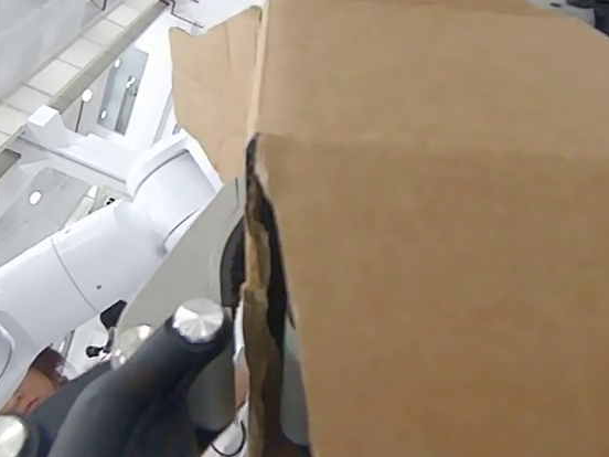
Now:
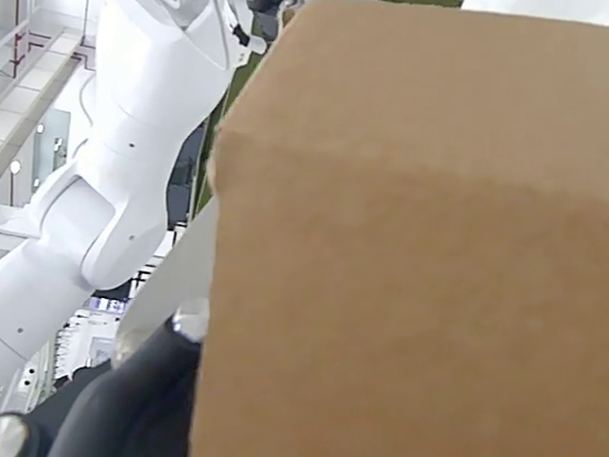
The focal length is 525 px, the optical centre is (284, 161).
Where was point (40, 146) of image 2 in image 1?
[113, 80]
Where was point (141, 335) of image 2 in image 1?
on the gripper
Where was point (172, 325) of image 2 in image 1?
on the gripper
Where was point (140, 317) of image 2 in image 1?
on the gripper
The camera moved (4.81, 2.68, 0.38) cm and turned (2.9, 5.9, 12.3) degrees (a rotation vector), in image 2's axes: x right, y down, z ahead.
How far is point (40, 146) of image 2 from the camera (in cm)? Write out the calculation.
In image 1: (113, 80)
Lens distortion: small
With the camera's turn undone = (113, 80) rotated by (-2.9, -5.9, -12.3) degrees = (41, 150)
Shift in y = 150 − 146 = 4 px, too small to triangulate
Depth ≈ 579.3 cm
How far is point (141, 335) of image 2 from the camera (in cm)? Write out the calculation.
In image 1: it moves with the camera, so can't triangulate
Depth ≈ 8.4 cm
